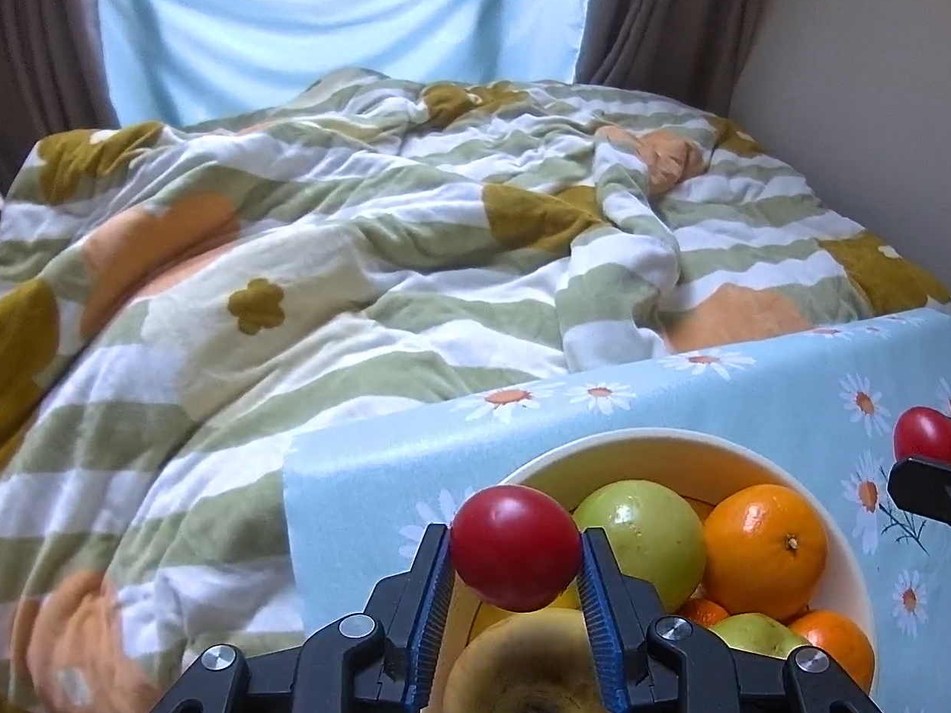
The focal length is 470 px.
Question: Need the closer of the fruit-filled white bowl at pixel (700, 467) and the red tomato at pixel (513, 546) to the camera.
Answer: The red tomato

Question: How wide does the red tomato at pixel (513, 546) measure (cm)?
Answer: Around 3.1 centimetres

